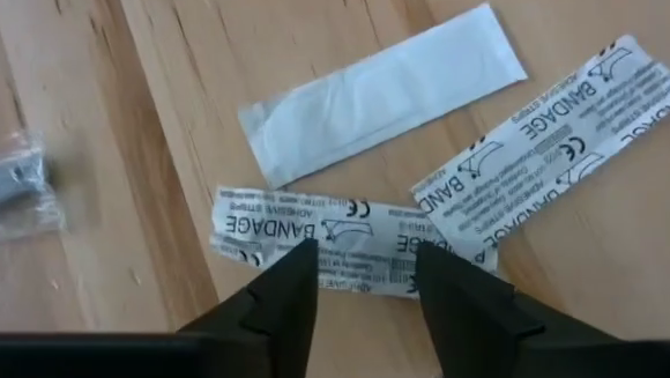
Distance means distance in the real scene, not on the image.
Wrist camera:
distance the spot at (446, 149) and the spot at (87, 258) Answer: 12.3 centimeters.
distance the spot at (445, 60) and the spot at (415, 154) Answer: 3.3 centimeters.
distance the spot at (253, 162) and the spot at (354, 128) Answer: 3.5 centimeters.
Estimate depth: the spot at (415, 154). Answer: 12.2 centimeters.
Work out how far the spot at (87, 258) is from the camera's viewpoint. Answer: 12.2 centimeters.
